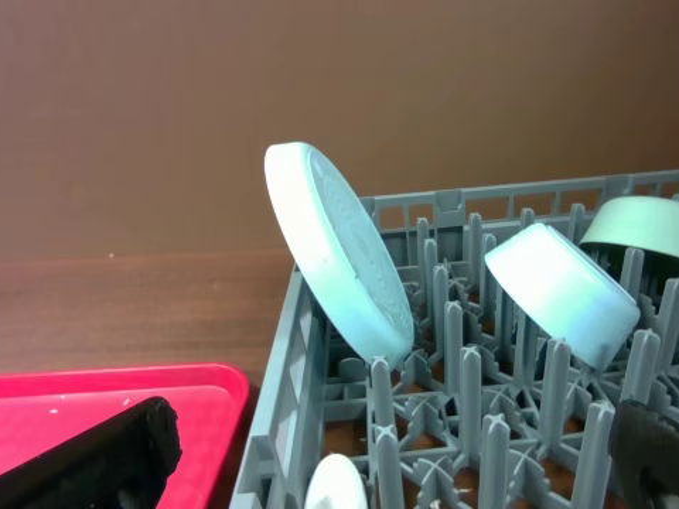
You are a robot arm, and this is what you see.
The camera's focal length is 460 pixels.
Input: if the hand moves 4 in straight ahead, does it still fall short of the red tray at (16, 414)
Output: yes
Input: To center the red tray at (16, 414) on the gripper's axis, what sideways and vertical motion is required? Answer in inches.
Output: 12.1 in left; 7.9 in down
